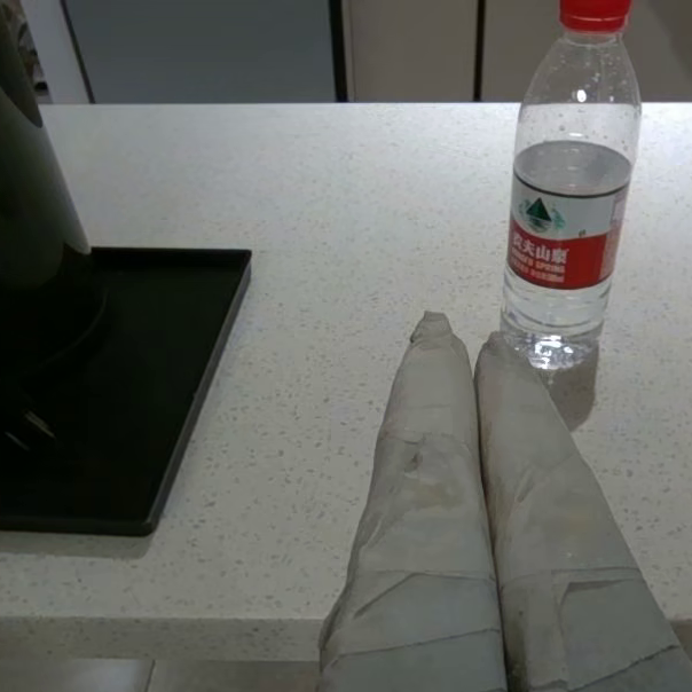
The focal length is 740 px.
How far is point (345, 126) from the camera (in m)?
0.71
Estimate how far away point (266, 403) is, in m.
0.43
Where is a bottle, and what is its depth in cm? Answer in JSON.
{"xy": [580, 107], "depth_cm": 35.3}
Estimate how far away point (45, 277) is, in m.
0.42
